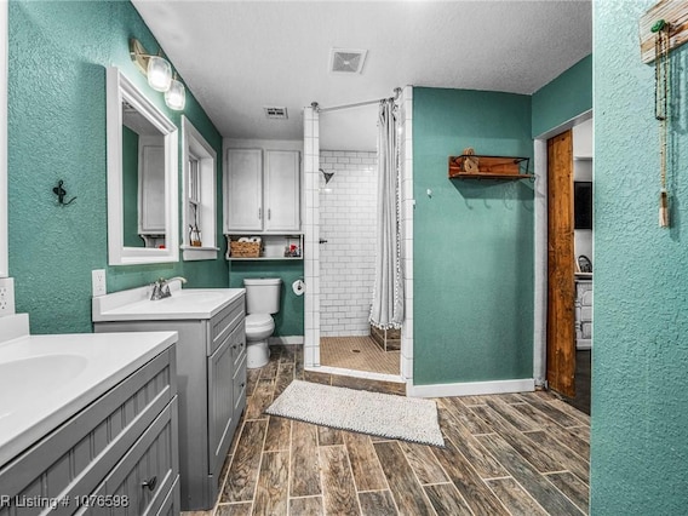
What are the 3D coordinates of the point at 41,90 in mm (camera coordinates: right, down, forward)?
(-1042, -577, 1023)

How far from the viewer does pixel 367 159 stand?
4000 millimetres

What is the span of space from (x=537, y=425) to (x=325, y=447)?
1.39 metres

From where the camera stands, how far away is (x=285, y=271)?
375 cm

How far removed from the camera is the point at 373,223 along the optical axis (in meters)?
4.03

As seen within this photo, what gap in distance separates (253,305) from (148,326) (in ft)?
7.21

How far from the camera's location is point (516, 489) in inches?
59.7

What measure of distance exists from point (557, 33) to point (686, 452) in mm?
2213

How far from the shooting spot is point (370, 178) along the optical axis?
13.2 ft

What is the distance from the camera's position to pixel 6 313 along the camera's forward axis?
89cm

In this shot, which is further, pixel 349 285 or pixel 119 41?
pixel 349 285

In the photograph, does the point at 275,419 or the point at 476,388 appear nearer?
the point at 275,419

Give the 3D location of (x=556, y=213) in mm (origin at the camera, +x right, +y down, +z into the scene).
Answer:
(1656, -347, 2554)

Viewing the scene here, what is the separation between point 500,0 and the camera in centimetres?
167

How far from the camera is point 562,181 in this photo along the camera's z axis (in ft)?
8.22

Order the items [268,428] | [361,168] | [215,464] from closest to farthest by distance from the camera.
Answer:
1. [215,464]
2. [268,428]
3. [361,168]

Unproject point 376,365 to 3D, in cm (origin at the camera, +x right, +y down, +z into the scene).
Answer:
(30, 103, 304)

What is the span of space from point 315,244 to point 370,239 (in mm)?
1355

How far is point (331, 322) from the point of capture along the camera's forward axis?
12.9 feet

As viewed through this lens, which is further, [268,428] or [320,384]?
[320,384]

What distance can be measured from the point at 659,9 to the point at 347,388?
2508 millimetres

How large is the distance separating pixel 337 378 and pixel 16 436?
2.46 metres

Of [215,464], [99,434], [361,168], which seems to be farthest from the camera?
[361,168]
